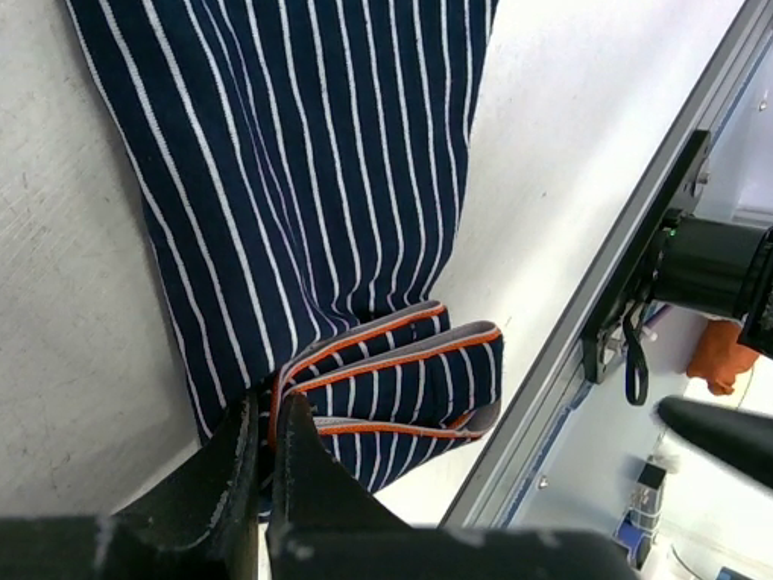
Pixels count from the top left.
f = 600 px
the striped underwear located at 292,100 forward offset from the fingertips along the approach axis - 39 mm
